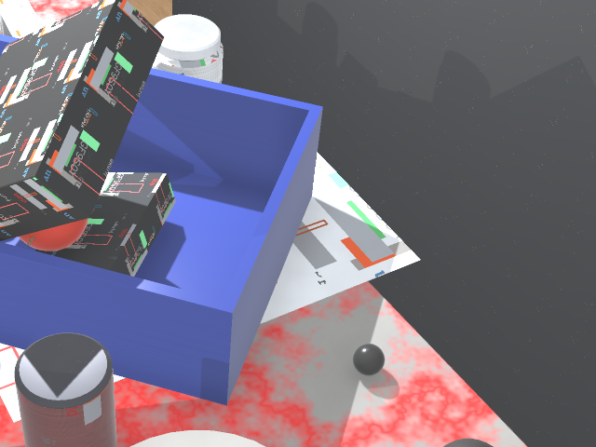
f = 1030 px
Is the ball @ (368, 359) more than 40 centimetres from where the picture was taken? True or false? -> true
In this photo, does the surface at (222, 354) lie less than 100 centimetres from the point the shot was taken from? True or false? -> true
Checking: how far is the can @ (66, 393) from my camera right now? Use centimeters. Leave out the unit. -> 76.6
